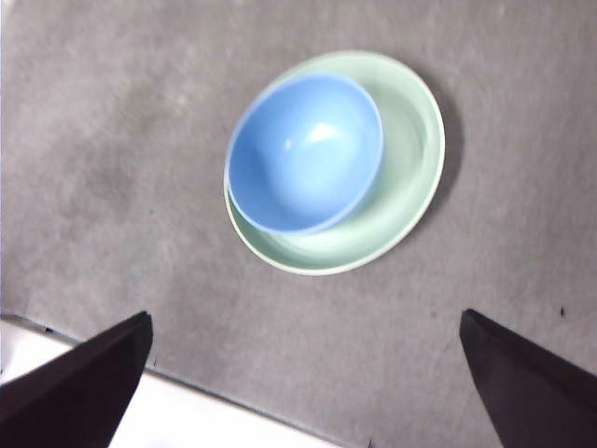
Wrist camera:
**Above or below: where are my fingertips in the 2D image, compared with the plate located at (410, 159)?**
below

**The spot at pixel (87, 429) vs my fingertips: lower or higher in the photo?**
lower

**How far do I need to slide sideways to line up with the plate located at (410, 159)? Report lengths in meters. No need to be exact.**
right 0.09

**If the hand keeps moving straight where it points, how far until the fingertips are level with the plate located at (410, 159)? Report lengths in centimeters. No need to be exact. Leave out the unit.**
24

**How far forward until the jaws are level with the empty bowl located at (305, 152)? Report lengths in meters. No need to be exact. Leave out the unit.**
0.29

